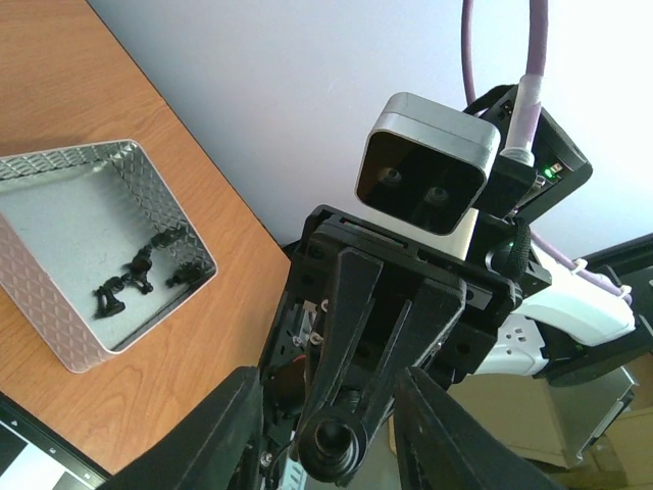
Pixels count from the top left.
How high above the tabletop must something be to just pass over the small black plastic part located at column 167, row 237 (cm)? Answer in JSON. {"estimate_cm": 3.4}
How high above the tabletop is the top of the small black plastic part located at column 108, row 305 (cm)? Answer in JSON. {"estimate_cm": 1.7}
